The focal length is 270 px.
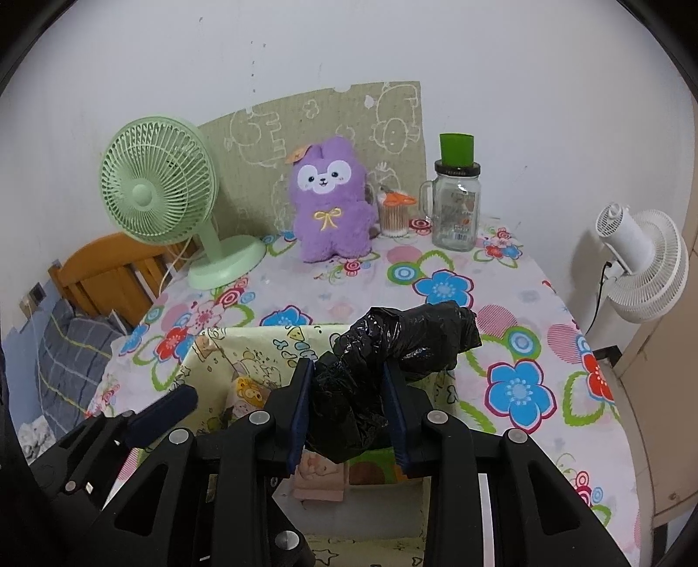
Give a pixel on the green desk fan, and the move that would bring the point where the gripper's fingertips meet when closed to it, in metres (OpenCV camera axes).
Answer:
(161,191), offset (-0.253, -0.183, 0.152)

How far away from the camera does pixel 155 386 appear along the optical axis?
0.280 meters

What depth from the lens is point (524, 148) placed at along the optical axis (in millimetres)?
390

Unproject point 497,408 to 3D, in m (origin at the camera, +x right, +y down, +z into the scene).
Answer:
(0.139, 0.101, 0.205)

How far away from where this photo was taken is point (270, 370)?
0.705 ft

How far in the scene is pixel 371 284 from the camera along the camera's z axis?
37.3cm

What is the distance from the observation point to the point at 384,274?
386 millimetres

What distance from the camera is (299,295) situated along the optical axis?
37.9cm

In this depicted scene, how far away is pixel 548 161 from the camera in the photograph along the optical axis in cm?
39.3

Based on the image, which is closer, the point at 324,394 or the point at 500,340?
the point at 324,394

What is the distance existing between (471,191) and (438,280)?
144 mm

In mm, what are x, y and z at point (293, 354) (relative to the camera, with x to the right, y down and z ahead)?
(-40, 42, 199)

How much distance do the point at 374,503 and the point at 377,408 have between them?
0.115 meters

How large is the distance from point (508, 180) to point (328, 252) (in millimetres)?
401

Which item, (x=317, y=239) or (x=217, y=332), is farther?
(x=317, y=239)

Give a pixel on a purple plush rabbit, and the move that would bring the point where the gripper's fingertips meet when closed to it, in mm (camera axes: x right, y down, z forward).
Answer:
(328,204), offset (-29, -181, 267)

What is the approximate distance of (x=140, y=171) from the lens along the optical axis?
25.5 centimetres

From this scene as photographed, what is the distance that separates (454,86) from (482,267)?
0.335 m

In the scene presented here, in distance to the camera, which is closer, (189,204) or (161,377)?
(161,377)

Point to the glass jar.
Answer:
(455, 213)
